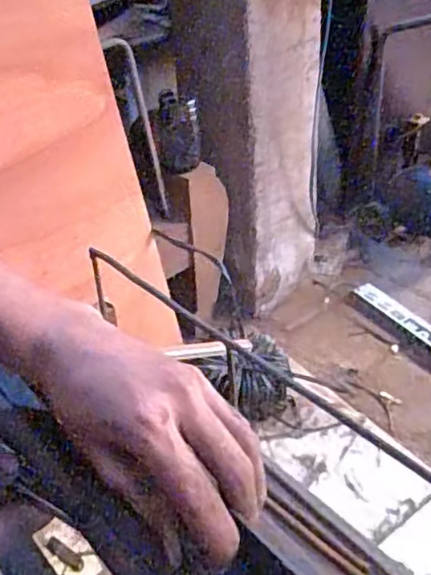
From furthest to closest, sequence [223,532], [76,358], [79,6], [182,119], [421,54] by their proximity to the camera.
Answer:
[421,54]
[182,119]
[79,6]
[76,358]
[223,532]

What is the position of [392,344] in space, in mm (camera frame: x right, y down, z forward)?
(424, 131, 1521)

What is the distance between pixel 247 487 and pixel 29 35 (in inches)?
36.28

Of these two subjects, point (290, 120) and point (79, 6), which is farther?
point (290, 120)

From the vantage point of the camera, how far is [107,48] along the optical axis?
1163 mm

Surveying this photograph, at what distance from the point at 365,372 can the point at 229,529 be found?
124.1 cm

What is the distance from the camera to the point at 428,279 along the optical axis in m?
1.730

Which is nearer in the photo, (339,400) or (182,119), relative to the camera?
(182,119)

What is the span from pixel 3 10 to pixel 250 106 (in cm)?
58.5

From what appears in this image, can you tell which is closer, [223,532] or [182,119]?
[223,532]

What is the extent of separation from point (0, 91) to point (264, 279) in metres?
0.851

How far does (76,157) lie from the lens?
1.100 meters

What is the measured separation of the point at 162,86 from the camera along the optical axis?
1.267 m

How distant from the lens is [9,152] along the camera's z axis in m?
1.062

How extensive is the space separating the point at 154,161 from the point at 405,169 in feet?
2.896

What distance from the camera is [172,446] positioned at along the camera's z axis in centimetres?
27.9

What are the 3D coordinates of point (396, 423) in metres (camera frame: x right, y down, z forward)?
(0.379, 0.281, 1.349)

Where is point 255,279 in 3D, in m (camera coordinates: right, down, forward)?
(0.103, -0.024, 1.603)

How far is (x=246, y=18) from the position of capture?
46.46 inches

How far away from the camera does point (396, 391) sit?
141.6 cm

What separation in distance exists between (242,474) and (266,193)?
119.3cm

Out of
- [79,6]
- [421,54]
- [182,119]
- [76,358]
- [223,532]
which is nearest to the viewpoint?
[223,532]

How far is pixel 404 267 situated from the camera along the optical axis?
1.800 meters
